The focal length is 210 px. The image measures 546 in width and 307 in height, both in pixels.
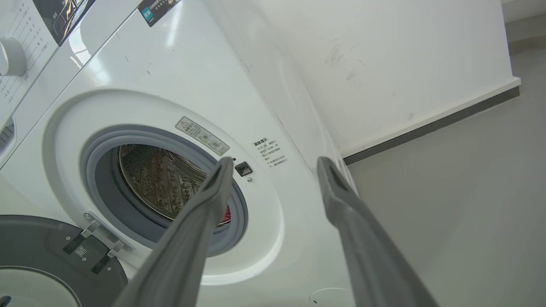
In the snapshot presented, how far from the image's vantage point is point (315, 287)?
1.552 feet

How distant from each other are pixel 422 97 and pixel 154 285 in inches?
39.12

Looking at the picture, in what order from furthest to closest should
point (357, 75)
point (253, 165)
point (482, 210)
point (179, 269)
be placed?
point (357, 75), point (482, 210), point (253, 165), point (179, 269)

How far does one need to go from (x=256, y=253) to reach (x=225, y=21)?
43.4 cm

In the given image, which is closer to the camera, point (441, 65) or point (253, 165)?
point (253, 165)

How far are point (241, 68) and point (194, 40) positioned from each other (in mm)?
61

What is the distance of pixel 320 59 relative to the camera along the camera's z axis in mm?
786

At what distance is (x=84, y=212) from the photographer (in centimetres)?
47.4

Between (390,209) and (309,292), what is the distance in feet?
1.290

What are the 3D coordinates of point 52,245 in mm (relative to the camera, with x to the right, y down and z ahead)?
(-450, 197, 411)

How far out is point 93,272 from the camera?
45.0 centimetres

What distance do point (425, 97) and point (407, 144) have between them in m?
0.198

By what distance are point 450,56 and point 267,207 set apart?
33.15 inches

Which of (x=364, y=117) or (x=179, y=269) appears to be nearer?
(x=179, y=269)

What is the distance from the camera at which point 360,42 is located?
0.742 meters

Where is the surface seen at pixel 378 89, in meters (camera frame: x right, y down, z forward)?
(0.412, -0.235, 0.811)

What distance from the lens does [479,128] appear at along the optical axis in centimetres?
73.7

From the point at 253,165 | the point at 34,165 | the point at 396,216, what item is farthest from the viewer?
the point at 396,216

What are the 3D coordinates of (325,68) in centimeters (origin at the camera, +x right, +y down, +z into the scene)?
(20.3, -31.1, 79.8)

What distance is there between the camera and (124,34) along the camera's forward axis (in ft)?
0.813

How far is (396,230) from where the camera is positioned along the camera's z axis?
2.066 feet

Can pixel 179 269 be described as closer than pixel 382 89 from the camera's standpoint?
Yes

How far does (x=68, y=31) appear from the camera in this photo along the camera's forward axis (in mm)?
257
